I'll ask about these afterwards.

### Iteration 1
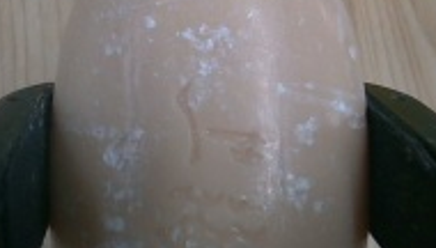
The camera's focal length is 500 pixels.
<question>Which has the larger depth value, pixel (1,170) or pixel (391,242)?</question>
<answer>Pixel (391,242) is the more distant one.</answer>
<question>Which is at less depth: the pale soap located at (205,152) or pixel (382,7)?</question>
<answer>Looks like the pale soap located at (205,152).</answer>
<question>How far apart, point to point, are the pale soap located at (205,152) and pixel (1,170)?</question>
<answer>Somewhere around 3 cm.</answer>

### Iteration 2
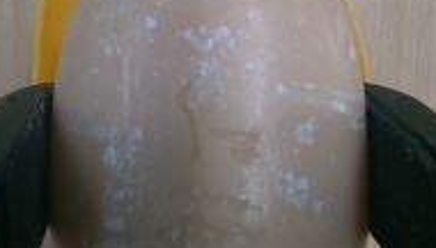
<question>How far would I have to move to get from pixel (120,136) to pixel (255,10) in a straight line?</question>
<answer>Estimated: 3 cm.</answer>
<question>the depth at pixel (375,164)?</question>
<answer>Roughly 9 cm from the viewpoint.</answer>
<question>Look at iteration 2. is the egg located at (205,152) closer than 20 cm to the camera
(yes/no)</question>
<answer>Yes.</answer>
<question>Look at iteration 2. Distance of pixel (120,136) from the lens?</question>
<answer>It's roughly 7 cm from the lens.</answer>
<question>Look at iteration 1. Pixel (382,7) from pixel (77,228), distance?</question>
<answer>About 16 cm, straight-line.</answer>
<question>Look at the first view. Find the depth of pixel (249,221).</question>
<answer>It's about 7 cm away.</answer>
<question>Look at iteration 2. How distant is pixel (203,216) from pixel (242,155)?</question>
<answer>It comes to 1 cm.</answer>
